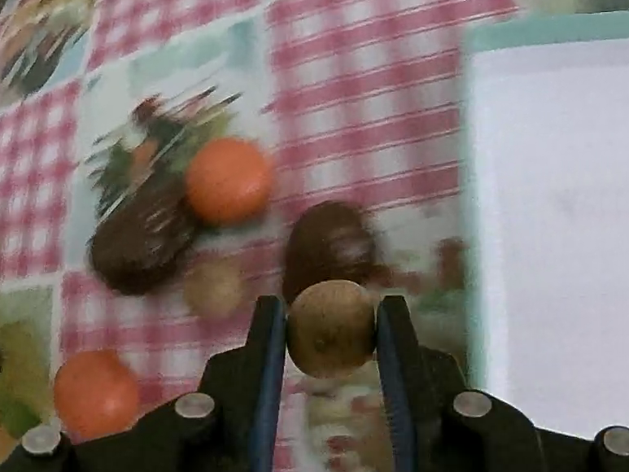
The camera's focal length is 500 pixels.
If a tracker's offset is estimated x minus true x (rightward positive), and it put the estimate on the kiwi when the truth was the orange near (x=228, y=179), is the offset negative or positive?
Answer:
positive
If a laser pointer's dot moved from the kiwi to the orange near (x=228, y=179) on a screen displaying this picture, would it travel right or left?
Answer:
left
Suppose you skip the orange near (x=228, y=179) except when it is farther from the camera than the kiwi. Do you skip the orange near (x=228, y=179)?
Answer:
no
If rows were numbered upward starting from the bottom edge, which of the orange near (x=228, y=179) or the kiwi would be in a higher-numbered row?
Answer:
the orange
